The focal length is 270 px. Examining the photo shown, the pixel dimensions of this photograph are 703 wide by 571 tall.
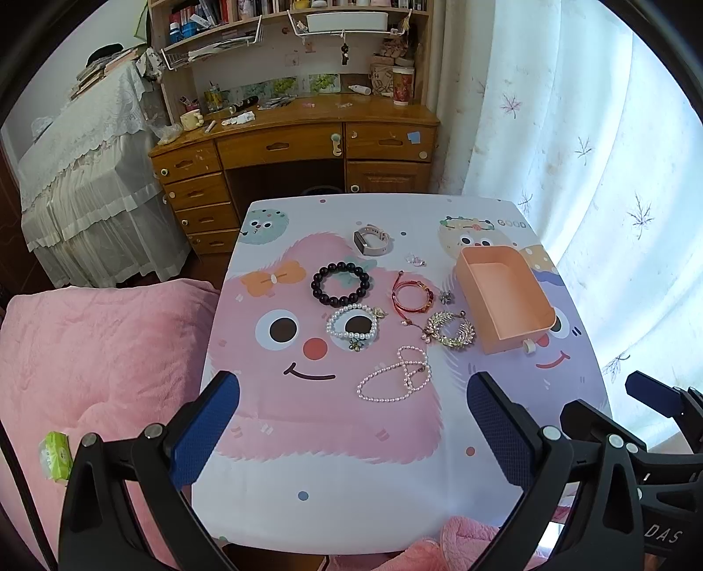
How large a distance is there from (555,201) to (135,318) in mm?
1046

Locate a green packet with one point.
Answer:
(55, 457)

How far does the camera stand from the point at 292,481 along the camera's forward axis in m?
0.269

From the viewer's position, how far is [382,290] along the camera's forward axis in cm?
43.3

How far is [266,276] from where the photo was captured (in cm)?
45.6

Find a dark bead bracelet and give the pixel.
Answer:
[340,283]

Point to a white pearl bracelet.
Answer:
(352, 323)

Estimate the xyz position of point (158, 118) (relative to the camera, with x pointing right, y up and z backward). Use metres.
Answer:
(-0.912, 0.852, -0.825)

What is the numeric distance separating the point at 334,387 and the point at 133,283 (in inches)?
62.41

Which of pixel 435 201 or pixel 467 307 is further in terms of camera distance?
pixel 435 201

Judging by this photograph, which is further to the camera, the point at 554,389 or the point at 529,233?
the point at 529,233

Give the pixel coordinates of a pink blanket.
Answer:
(102, 359)

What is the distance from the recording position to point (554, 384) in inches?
12.64

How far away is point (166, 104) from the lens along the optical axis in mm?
808

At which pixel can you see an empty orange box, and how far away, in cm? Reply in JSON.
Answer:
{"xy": [505, 303], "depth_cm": 40.9}

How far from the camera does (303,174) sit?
3.802 ft

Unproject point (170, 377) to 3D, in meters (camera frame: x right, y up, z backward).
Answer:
(-0.410, -0.181, -0.499)

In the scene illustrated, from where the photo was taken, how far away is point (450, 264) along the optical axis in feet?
1.524

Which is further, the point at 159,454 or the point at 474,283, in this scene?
the point at 474,283

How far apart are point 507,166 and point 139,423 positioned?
3.605 ft

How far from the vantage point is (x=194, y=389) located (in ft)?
1.728

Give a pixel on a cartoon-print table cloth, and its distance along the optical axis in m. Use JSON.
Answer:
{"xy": [334, 421], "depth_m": 0.316}

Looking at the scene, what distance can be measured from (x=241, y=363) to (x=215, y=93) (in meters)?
1.419
